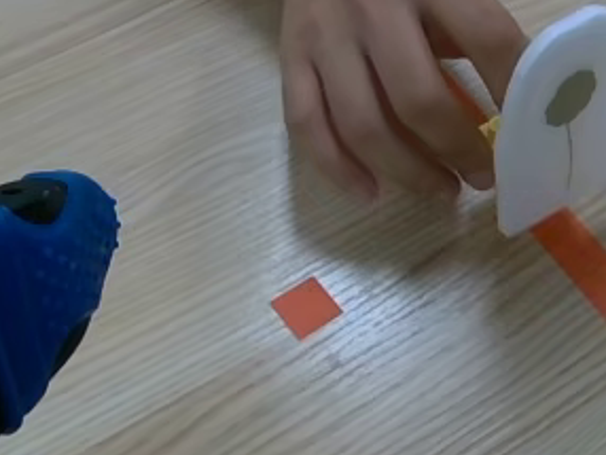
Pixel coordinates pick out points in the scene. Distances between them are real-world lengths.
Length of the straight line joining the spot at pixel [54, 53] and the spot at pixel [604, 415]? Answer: 28.2 cm
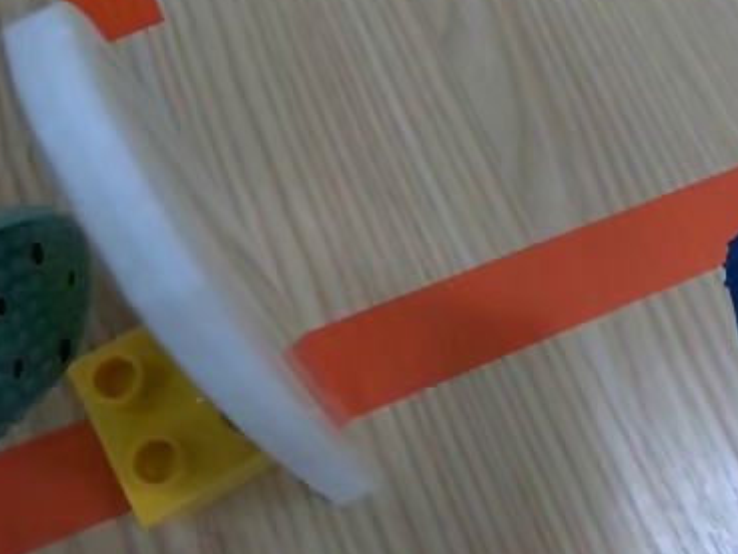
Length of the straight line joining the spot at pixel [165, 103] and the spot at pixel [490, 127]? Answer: 7.8 cm
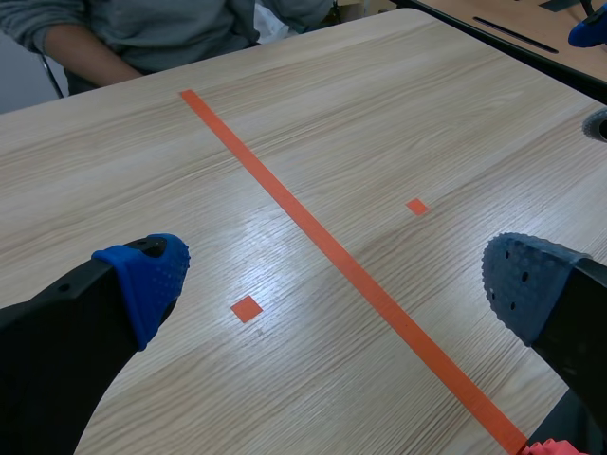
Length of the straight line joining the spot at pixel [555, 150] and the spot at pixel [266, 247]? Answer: 40.9 cm
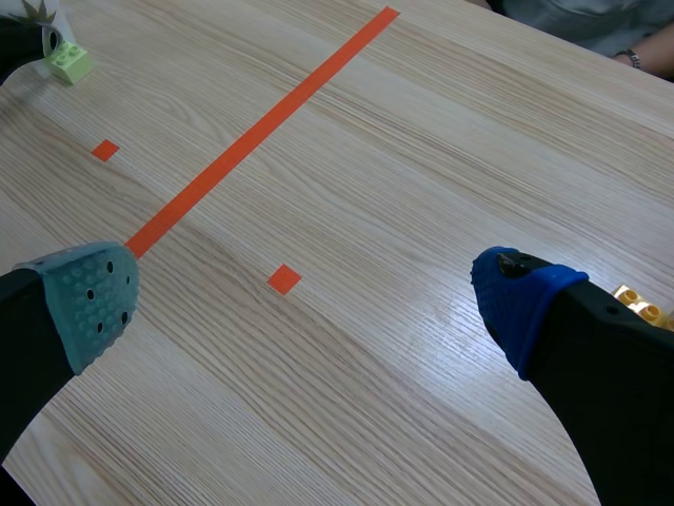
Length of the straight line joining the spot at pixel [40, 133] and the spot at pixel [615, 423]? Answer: 50.4 cm
